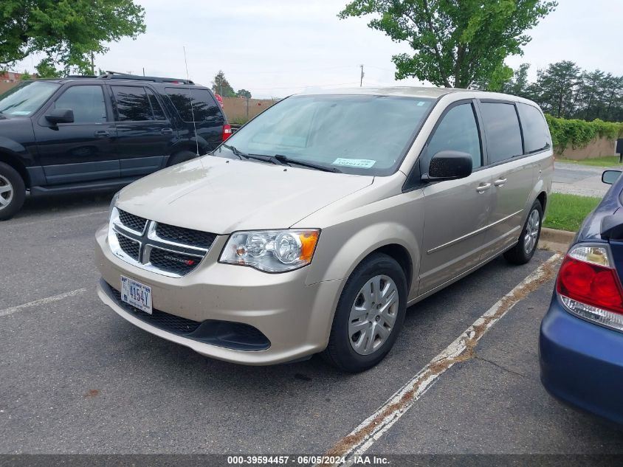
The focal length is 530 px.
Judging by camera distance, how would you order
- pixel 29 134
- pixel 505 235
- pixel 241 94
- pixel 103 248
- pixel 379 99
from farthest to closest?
pixel 241 94
pixel 29 134
pixel 505 235
pixel 379 99
pixel 103 248

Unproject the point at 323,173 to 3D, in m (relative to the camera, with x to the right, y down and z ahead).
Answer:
(0.08, -0.39, 3.45)

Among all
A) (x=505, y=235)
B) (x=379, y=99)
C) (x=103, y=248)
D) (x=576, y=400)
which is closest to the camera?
(x=576, y=400)

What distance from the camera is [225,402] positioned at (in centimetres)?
294

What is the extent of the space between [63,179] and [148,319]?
4.89 m

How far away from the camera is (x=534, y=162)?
5319 mm

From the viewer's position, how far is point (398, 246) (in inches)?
134

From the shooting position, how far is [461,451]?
2601 millimetres

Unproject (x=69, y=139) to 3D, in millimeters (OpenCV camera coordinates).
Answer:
(-3251, -1270, 7162)

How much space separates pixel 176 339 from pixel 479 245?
263 cm

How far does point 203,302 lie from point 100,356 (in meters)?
1.07

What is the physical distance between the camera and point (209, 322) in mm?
2842

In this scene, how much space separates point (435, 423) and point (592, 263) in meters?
1.16

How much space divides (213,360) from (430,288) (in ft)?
5.37

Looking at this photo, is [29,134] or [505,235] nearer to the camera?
[505,235]

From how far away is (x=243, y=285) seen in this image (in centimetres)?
269

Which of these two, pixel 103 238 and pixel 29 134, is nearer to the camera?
pixel 103 238

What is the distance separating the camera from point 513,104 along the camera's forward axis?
527 centimetres

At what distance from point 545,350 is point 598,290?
349 mm

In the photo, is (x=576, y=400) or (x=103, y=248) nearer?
(x=576, y=400)

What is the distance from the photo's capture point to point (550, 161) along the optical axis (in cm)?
590

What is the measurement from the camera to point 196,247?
2.85 meters

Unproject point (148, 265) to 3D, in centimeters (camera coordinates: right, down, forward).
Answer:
(-93, 19, 304)
